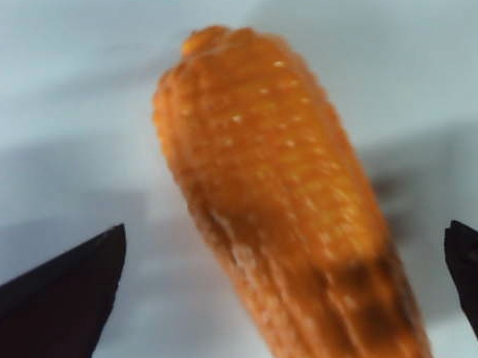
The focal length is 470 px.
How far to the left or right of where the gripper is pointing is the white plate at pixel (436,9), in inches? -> 2.3 right
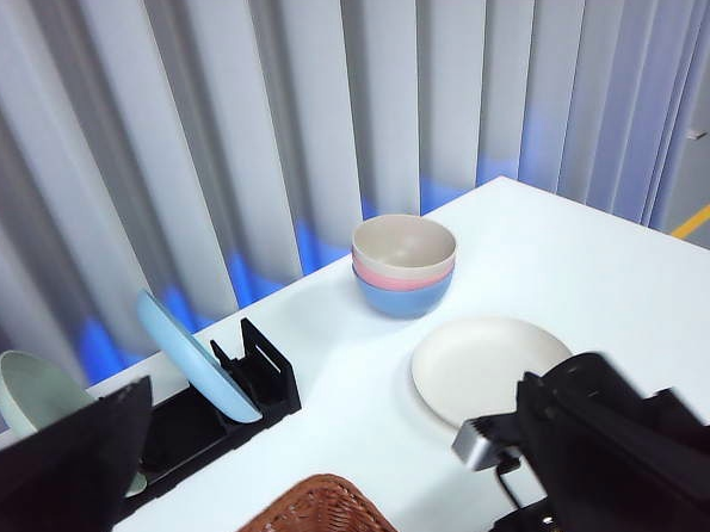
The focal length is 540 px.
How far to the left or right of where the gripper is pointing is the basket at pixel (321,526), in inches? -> 0.6 left
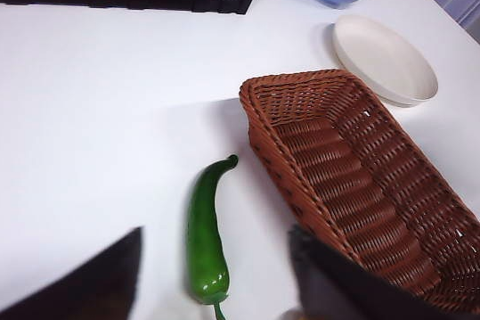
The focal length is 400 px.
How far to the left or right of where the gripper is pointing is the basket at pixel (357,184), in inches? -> 6.2 right
